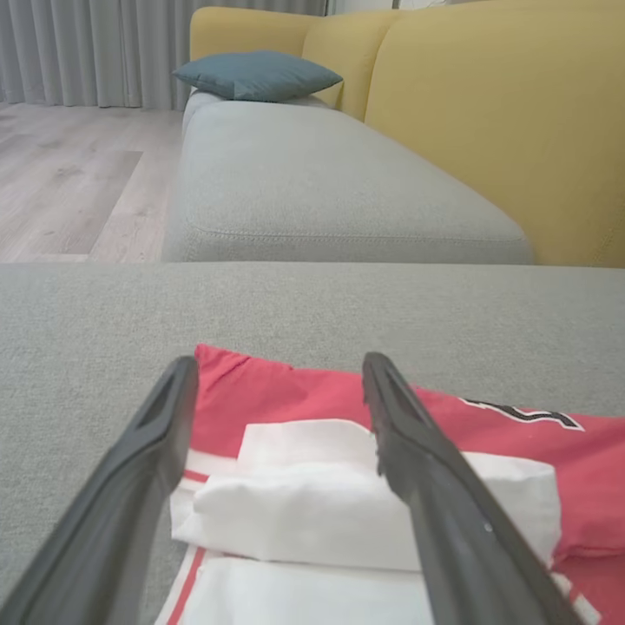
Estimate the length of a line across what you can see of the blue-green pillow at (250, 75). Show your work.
Physical size ≈ 63.3 cm
Opposite edges: (176, 71), (340, 80)
Apparent size = sqrt((340 - 176)^2 + (80 - 71)^2) = 164 px
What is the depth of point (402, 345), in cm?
29.0
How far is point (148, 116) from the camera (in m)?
3.016
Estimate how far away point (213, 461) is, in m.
0.188
